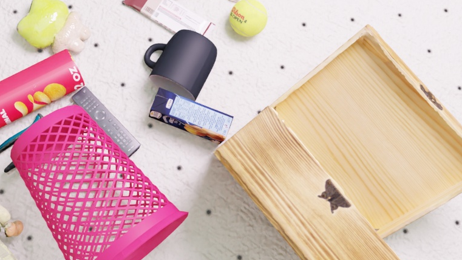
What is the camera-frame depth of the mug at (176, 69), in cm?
92.0
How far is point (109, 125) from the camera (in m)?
0.897
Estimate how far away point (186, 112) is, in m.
0.877
